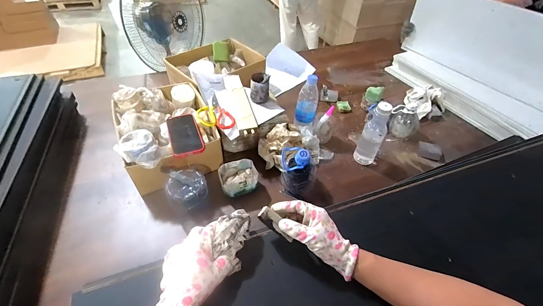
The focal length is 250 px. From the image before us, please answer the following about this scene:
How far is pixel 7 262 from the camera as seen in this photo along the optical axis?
48.2 centimetres

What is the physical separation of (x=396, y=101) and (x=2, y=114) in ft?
4.080

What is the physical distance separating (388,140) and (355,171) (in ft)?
0.641

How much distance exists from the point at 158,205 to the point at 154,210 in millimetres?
16

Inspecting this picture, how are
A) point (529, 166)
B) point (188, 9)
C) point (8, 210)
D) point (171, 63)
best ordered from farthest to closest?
point (188, 9)
point (171, 63)
point (529, 166)
point (8, 210)

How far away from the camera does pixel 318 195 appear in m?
0.716

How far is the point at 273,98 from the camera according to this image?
0.854 metres

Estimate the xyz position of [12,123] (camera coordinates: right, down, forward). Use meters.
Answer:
(-0.635, -0.072, 0.631)

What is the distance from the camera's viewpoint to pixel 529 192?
614mm

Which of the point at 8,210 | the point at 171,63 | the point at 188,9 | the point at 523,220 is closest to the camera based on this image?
the point at 8,210

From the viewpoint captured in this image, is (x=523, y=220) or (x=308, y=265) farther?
(x=523, y=220)

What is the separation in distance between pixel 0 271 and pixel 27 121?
37.5 centimetres

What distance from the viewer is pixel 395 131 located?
2.845 feet

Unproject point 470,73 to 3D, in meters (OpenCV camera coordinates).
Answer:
(0.735, -0.292, 0.929)

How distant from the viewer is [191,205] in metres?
0.592

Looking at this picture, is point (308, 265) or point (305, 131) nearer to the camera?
point (308, 265)

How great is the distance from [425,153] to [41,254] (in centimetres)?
103.5

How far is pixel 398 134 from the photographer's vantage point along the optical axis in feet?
2.837

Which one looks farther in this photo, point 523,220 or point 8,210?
point 523,220

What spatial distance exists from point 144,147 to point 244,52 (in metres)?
0.642

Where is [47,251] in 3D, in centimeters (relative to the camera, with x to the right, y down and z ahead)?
(-48.9, 21.5, 56.0)

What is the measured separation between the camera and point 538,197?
1.996 feet

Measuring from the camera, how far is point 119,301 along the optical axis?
0.379 metres
